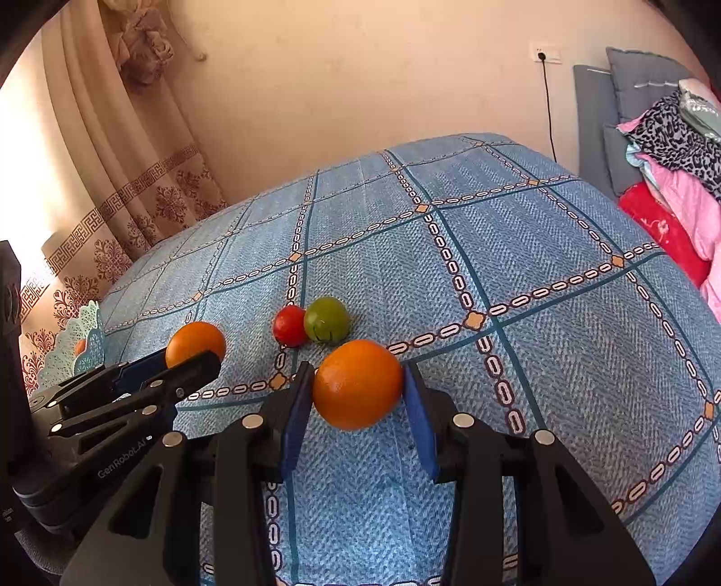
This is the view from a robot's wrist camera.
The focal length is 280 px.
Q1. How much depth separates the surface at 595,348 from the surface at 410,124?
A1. 798mm

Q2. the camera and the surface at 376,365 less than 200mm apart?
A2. yes

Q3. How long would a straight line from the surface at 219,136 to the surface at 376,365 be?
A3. 1151mm

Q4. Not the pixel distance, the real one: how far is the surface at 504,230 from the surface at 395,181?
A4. 158mm

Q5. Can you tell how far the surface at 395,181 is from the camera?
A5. 305mm

